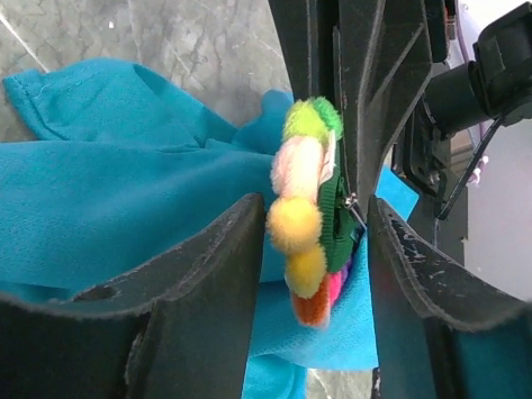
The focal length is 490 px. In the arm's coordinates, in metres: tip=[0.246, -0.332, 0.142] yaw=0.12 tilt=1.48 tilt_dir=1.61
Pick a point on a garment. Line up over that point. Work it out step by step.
Garment: at (33, 218)
Where the gripper would land: (315, 206)
Offset right in the picture ~ -0.056 m
Offset up in the picture ~ 0.001 m
Picture right, in the arm's axes = (cos(yaw), sin(yaw)) = (cos(0.12), sin(0.12)) = (0.993, 0.120)
Picture up, in the arm's axes = (-sin(yaw), cos(yaw)) = (-0.120, 0.993)
Move = offset right * picture right + offset up * picture up = -0.056 * (0.993, 0.120) + 0.001 * (-0.120, 0.993) = (-0.056, -0.006) m
New position = tip + move = (0.246, -0.332) + (-0.056, -0.006) = (0.190, -0.338) m
Length of the move = sqrt((-0.056)**2 + (-0.006)**2) = 0.056 m
Already lined up (within 0.02 m)? 0.056 >= 0.02, so no
